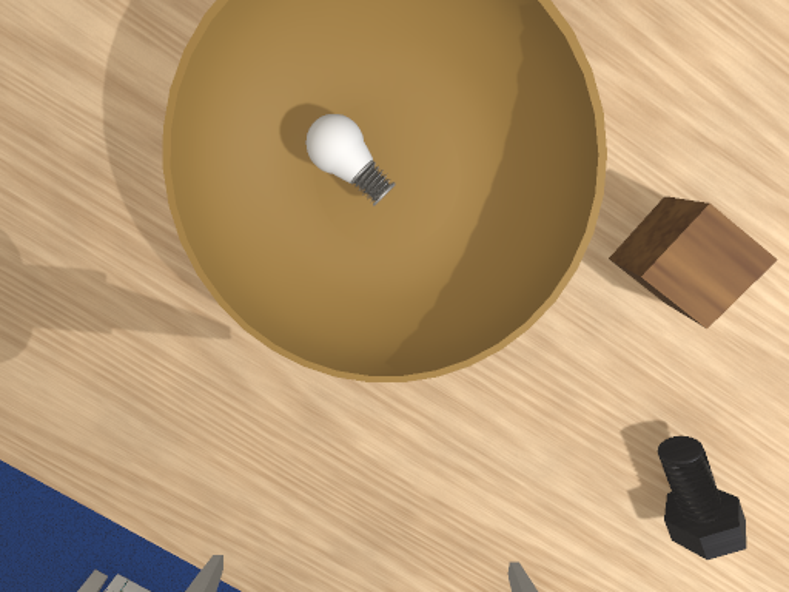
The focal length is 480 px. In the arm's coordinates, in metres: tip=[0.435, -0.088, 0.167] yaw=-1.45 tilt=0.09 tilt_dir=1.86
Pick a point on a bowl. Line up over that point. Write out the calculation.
Bowl: pixel (438, 127)
Spot straight below the gripper: (395, 372)
Error right in the image: about 0.012 m
Error up in the image: about 0.118 m
Image right, in the arm's axes = (cos(yaw), sin(yaw)) = (cos(-1.45), sin(-1.45)) = (0.121, -0.993)
Image up, in the arm's axes = (-sin(yaw), cos(yaw)) = (0.993, 0.121)
Move = error right * image right + error up * image up = 0.012 * (0.121, -0.993) + 0.118 * (0.993, 0.121) = (0.119, 0.002) m
Goal = tip + move = (0.435, -0.088) + (0.119, 0.002) = (0.554, -0.086) m
Distance to move = sqrt(0.119^2 + 0.002^2) = 0.119 m
Lined up before moving (within 0.02 m)? 0.119 >= 0.02, so no
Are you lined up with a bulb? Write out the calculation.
Bulb: pixel (345, 154)
Spot straight below the gripper: (395, 372)
Error right in the image: about -0.024 m
Error up in the image: about 0.105 m
Image right, in the arm's axes = (cos(yaw), sin(yaw)) = (cos(-1.45), sin(-1.45)) = (0.121, -0.993)
Image up, in the arm's axes = (-sin(yaw), cos(yaw)) = (0.993, 0.121)
Move = error right * image right + error up * image up = -0.024 * (0.121, -0.993) + 0.105 * (0.993, 0.121) = (0.101, 0.037) m
Goal = tip + move = (0.435, -0.088) + (0.101, 0.037) = (0.536, -0.051) m
Distance to move = sqrt(0.101^2 + 0.037^2) = 0.108 m
Lined up (within 0.02 m)? 0.108 >= 0.02, so no
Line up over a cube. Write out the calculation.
Cube: pixel (692, 258)
Spot straight below the gripper: (395, 372)
Error right in the image: about 0.113 m
Error up in the image: about 0.074 m
Image right, in the arm's axes = (cos(yaw), sin(yaw)) = (cos(-1.45), sin(-1.45)) = (0.121, -0.993)
Image up, in the arm's axes = (-sin(yaw), cos(yaw)) = (0.993, 0.121)
Move = error right * image right + error up * image up = 0.113 * (0.121, -0.993) + 0.074 * (0.993, 0.121) = (0.087, -0.103) m
Goal = tip + move = (0.435, -0.088) + (0.087, -0.103) = (0.522, -0.191) m
Distance to move = sqrt(0.087^2 + (-0.103)^2) = 0.135 m
Lined up before moving (within 0.02 m)? 0.135 >= 0.02, so no
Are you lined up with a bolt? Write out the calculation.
Bolt: pixel (698, 503)
Spot straight below the gripper: (395, 372)
Error right in the image: about 0.148 m
Error up in the image: about -0.044 m
Image right, in the arm's axes = (cos(yaw), sin(yaw)) = (cos(-1.45), sin(-1.45)) = (0.121, -0.993)
Image up, in the arm's axes = (-sin(yaw), cos(yaw)) = (0.993, 0.121)
Move = error right * image right + error up * image up = 0.148 * (0.121, -0.993) + (-0.044) * (0.993, 0.121) = (-0.026, -0.152) m
Goal = tip + move = (0.435, -0.088) + (-0.026, -0.152) = (0.409, -0.240) m
Distance to move = sqrt((-0.026)^2 + (-0.152)^2) = 0.154 m
Lined up (within 0.02 m)? 0.154 >= 0.02, so no
